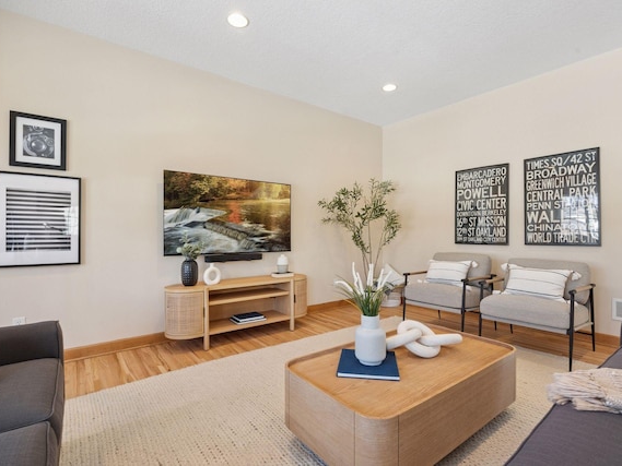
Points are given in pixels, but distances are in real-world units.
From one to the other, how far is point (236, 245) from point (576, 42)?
3.88 meters

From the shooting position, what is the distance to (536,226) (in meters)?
3.53

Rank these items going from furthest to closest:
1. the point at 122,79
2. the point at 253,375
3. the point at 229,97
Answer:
the point at 229,97, the point at 122,79, the point at 253,375

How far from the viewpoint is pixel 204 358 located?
283 centimetres

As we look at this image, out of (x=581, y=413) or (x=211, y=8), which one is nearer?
(x=581, y=413)

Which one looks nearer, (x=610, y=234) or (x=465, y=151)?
(x=610, y=234)

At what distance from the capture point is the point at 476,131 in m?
4.10

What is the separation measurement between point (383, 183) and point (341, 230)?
3.31 feet

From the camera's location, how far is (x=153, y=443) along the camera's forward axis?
1.67 meters

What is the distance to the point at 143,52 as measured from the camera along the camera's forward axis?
3.14 metres

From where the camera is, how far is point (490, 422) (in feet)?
5.91

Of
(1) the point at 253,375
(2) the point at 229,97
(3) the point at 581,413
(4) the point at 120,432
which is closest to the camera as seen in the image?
(3) the point at 581,413

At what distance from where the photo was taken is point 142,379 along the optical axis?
2.42 meters

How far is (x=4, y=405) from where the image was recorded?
3.85 ft

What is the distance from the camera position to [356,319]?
13.3ft

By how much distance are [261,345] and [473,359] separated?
2018 mm

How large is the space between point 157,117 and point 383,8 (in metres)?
2.30

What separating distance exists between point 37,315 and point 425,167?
15.5ft

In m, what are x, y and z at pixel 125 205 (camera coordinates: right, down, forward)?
(-1.75, -0.26, 3.03)

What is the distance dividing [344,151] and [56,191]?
3.48 metres

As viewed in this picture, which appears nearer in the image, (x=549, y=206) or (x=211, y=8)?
(x=211, y=8)

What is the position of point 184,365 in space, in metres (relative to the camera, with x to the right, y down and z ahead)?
(-1.06, 1.11, 2.70)

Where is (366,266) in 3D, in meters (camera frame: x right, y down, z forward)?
(0.88, 0.53, 4.96)
